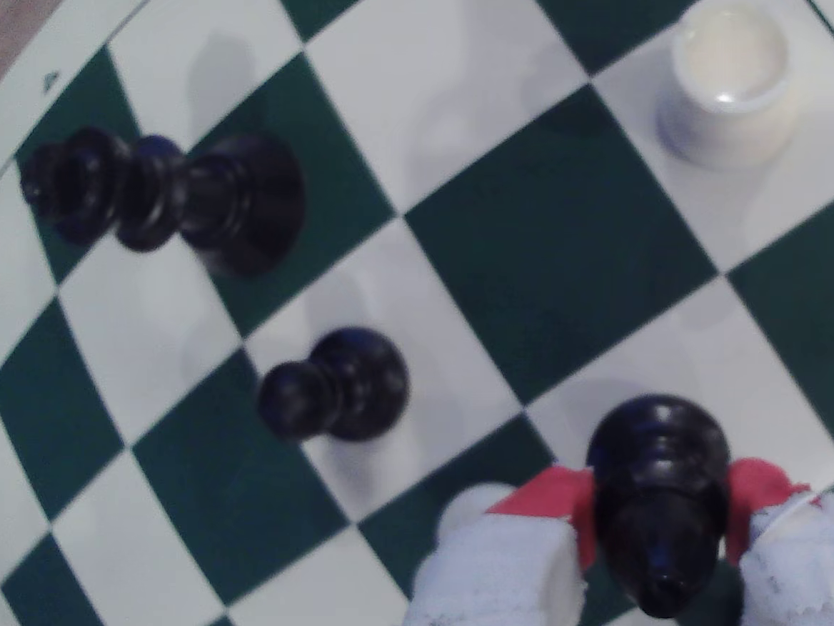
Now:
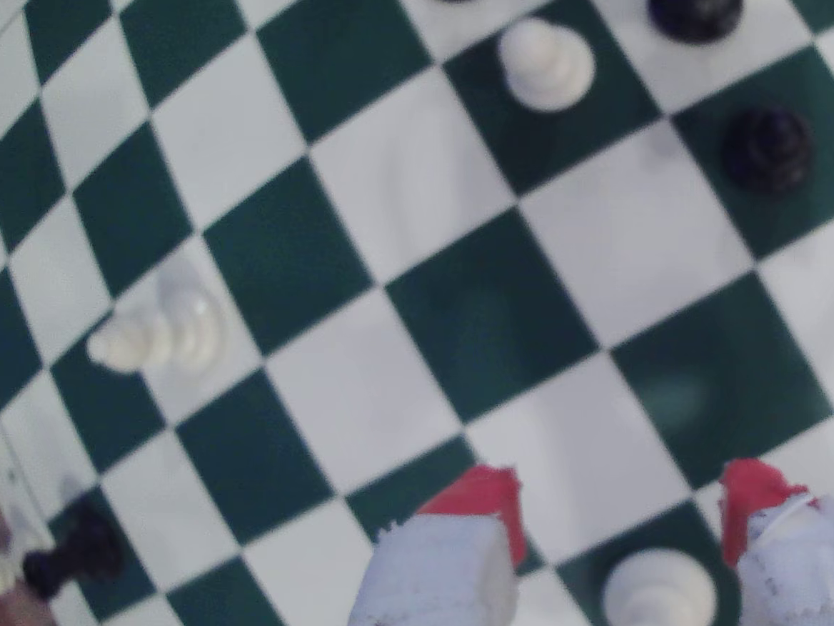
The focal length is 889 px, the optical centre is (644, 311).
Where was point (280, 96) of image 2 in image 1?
[180, 545]
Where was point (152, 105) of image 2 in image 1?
[49, 521]
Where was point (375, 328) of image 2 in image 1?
out of view
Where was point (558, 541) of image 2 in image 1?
out of view
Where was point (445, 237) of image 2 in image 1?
out of view
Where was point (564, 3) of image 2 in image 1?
[504, 453]
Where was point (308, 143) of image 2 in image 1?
[226, 608]
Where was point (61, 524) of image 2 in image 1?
out of view
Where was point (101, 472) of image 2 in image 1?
out of view
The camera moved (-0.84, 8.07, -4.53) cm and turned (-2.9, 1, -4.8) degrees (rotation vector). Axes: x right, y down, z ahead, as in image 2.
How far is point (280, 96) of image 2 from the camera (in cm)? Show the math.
Match in image 1: (180, 545)
Lens distortion: too large to triangulate
Estimated depth ≈ 18.6 cm
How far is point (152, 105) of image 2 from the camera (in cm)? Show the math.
Match in image 1: (49, 521)
Lens distortion: too large to triangulate
Estimated depth ≈ 18.8 cm
